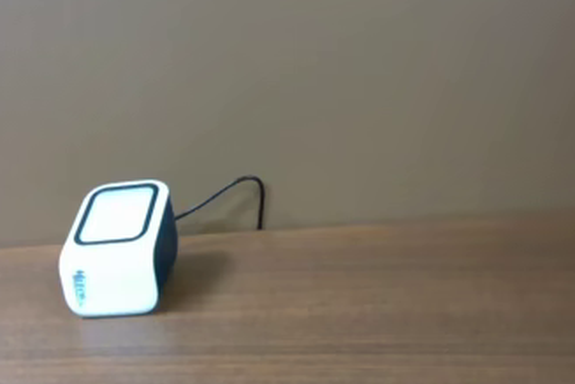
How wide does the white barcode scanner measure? 10.3 centimetres
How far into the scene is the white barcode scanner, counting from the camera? 50.4 centimetres
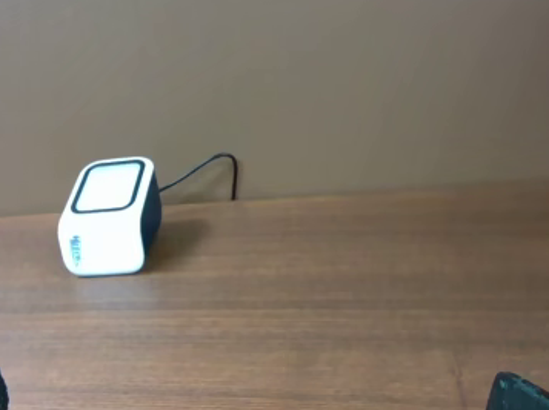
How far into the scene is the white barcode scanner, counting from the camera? 50.3 centimetres
